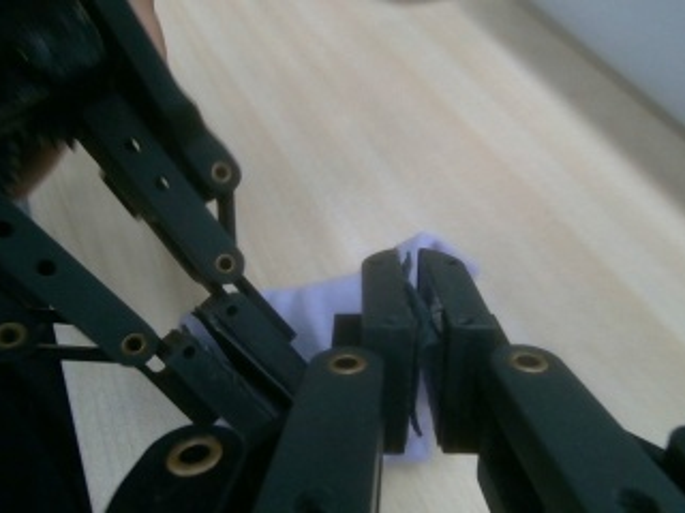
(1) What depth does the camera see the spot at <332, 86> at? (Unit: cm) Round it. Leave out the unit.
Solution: 23
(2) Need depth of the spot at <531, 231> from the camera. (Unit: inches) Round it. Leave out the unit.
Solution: 7
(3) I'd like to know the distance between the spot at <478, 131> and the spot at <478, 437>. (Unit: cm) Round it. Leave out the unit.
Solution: 17
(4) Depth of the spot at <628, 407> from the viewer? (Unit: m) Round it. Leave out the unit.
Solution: 0.14
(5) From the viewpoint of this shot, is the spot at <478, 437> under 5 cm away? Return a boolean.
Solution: False
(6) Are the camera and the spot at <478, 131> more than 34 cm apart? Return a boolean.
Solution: False
